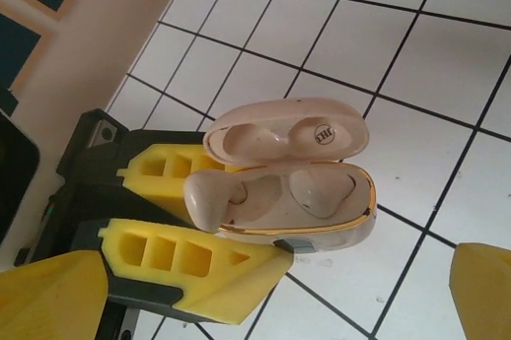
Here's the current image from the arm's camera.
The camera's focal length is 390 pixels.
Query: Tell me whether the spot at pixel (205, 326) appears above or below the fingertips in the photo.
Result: below
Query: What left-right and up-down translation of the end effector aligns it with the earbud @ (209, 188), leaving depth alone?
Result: 1.9 centimetres to the left, then 0.4 centimetres up
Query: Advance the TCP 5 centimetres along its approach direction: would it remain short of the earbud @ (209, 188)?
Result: no
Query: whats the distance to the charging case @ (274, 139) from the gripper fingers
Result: 4.5 centimetres
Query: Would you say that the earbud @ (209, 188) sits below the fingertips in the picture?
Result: no
